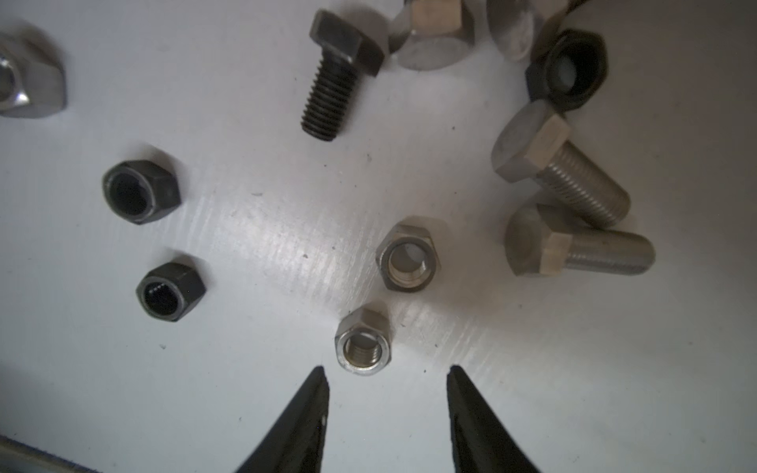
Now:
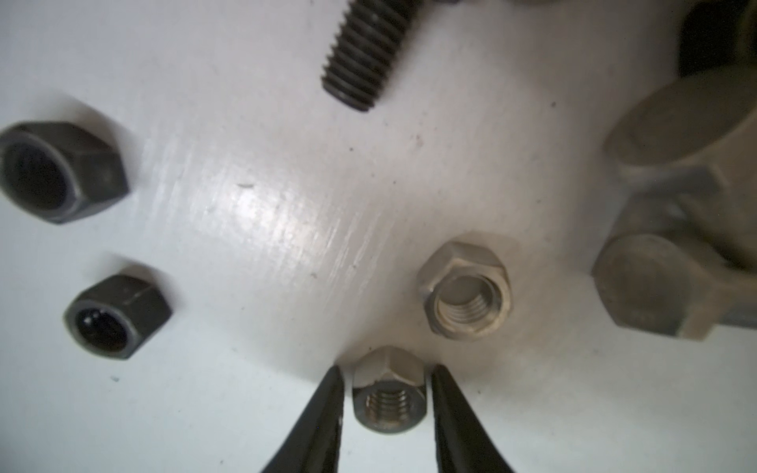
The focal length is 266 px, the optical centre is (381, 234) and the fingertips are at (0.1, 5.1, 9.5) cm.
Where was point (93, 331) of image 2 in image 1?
[154, 301]
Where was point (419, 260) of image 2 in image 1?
[378, 240]
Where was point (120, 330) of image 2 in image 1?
[172, 301]
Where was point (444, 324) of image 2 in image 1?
[396, 282]
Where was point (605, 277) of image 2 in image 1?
[507, 242]
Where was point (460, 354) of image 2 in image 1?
[416, 310]
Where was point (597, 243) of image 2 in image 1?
[504, 221]
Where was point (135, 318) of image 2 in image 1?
[183, 289]
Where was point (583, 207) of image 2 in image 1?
[487, 195]
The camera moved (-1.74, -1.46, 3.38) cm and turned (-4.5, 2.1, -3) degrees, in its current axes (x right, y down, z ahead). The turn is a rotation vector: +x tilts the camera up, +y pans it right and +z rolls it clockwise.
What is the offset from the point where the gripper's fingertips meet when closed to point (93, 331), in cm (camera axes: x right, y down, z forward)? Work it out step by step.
Same point in image 1: (154, 301)
Lens distortion: small
With the camera's turn undone = (154, 301) rotated by (4.5, -2.1, 3) degrees = (137, 269)
Disparity in y = 269 - 331 = -62 px
Pixels from centre = 269 - 234 = 35 px
Depth = (focal length * move down - pixels from centre * move ahead) / disparity = (266 * (-1.46) - 35 * 3.38) / (-62) = (-388.36 - 118.3) / (-62) = -506.66 / (-62) = 8.2 cm
Right of the camera ~ -8.9 cm
Down from the camera ~ 2.8 cm
From the fingertips = (right, down, depth) - fingertips = (-8.9, 2.8, 8.2) - (0.1, 5.1, 9.5) = (-9.0, -2.3, -1.3) cm
Is that point where the fingertips would close? no
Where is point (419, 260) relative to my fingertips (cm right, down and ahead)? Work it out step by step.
Same point in image 1: (378, 240)
Lens distortion: small
With the camera's turn undone = (378, 240) rotated by (4.5, -2.1, 3) degrees = (368, 219)
Disparity in x = 368 - 419 = -51 px
Pixels from centre = 368 - 381 = -13 px
Depth = (focal length * move right - pixels from centre * move ahead) / disparity = (266 * (-1.74) - (-13) * 3.38) / (-51) = (-462.84 - (-43.94)) / (-51) = -418.9 / (-51) = 8.2 cm
Right of the camera = (x - centre x) * depth / focal length = (419 - 381) * 8.2 / 266 = 1.2 cm
Down from the camera = (y - centre y) * depth / focal length = (260 - 234) * 8.2 / 266 = 0.8 cm
From the fingertips = (right, down, depth) - fingertips = (1.2, 0.8, 8.2) - (0.1, 5.1, 9.5) = (1.1, -4.3, -1.3) cm
Is that point where the fingertips would close? no
